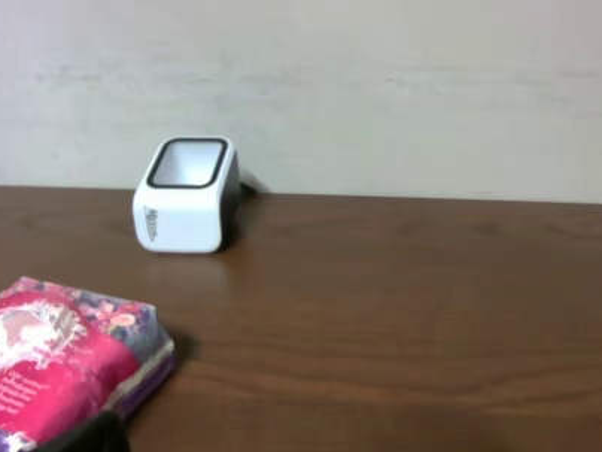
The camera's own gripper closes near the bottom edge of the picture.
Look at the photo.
* **left or right from the gripper to the floral packet:** Left.
* **the floral packet forward distance from tips along the tool axis:** 156 mm.
